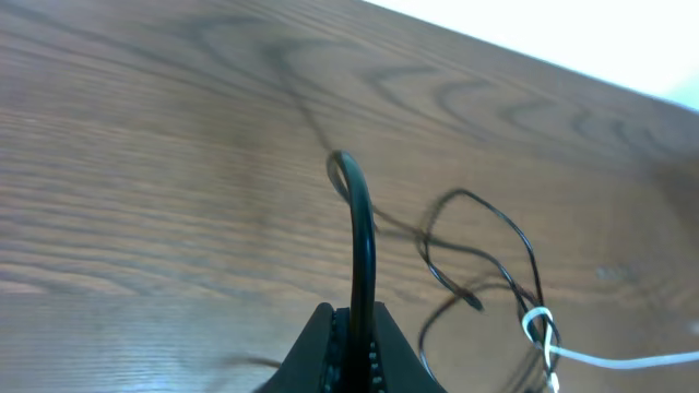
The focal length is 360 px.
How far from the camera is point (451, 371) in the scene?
384mm

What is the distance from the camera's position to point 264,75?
14.45 inches

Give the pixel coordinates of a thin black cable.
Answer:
(360, 234)

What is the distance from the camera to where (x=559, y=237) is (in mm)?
476

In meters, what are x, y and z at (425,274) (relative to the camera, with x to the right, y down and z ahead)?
(0.081, 0.086, 0.393)

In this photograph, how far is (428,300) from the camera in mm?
389

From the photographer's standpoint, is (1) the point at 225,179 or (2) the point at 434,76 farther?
(2) the point at 434,76

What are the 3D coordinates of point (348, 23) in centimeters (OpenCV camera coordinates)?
(-0.4, -20.4, 41.6)

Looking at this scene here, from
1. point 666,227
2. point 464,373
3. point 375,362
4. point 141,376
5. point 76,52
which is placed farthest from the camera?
point 666,227

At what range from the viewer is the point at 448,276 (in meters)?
0.403

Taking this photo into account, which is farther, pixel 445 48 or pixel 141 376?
pixel 445 48

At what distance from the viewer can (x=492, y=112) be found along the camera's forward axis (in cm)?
47.2

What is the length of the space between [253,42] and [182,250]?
0.222 metres

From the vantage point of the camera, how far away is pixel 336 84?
39.5 cm

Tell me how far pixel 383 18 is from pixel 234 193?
28.3 centimetres

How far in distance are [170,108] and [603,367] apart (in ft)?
1.976

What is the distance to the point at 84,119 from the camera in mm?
302

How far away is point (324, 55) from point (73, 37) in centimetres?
23.3
